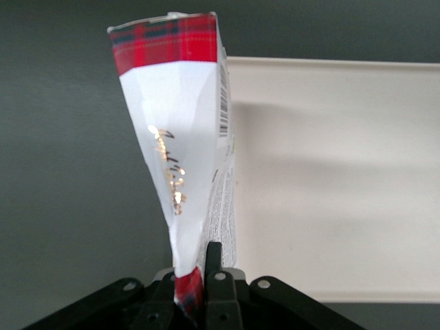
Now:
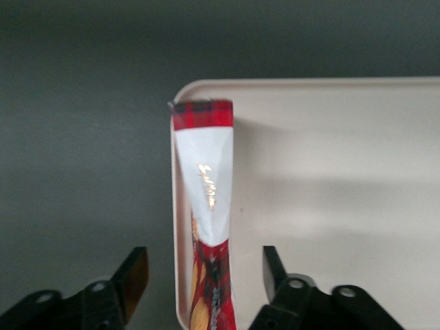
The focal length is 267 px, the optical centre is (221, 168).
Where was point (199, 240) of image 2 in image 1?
moved
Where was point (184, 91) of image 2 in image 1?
hidden
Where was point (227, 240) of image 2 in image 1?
moved
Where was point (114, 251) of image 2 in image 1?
[113, 219]
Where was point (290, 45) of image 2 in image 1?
[292, 25]
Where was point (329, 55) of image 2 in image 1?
[330, 37]
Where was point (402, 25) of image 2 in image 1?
[402, 11]
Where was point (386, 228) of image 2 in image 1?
[369, 206]
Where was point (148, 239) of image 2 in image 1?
[146, 209]
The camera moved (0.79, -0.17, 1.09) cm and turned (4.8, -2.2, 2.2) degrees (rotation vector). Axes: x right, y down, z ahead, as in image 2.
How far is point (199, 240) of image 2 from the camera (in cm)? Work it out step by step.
Same point in image 1: it moved, so can't triangulate
Depth by eye ≈ 17.3 cm
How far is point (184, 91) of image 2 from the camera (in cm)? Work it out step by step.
Same point in image 1: hidden, so can't triangulate
Depth by eye ≈ 26.5 cm
